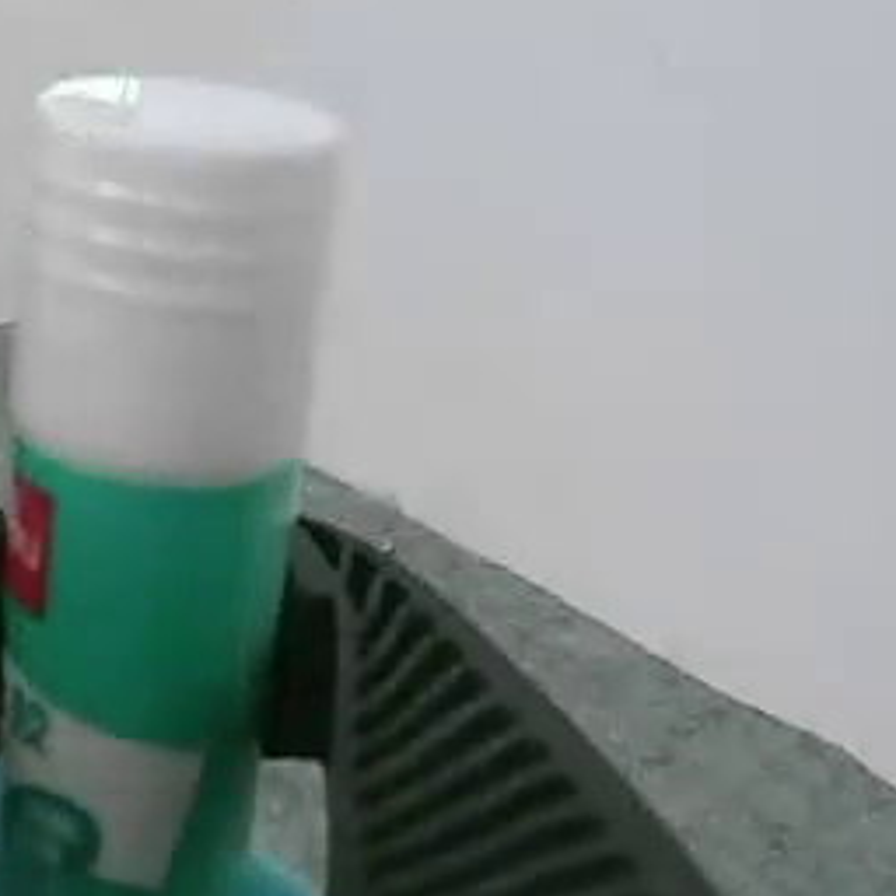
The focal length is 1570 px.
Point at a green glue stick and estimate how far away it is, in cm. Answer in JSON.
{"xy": [166, 274], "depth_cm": 10.4}
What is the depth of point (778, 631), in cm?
46.1
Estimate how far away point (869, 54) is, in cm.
40.8
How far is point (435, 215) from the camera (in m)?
0.531
